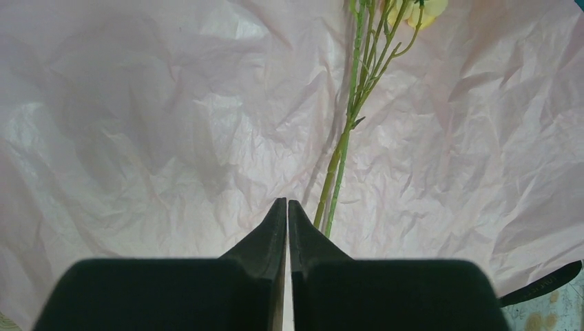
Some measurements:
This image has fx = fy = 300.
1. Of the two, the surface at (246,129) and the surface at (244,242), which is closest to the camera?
The surface at (244,242).
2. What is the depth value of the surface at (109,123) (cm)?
19.6 centimeters.
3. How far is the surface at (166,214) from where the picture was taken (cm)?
22.0 centimeters.
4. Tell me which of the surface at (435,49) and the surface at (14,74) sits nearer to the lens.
The surface at (14,74).
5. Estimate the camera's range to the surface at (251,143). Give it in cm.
24.5 centimeters.
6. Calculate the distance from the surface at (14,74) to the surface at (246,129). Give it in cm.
14.6 centimeters.
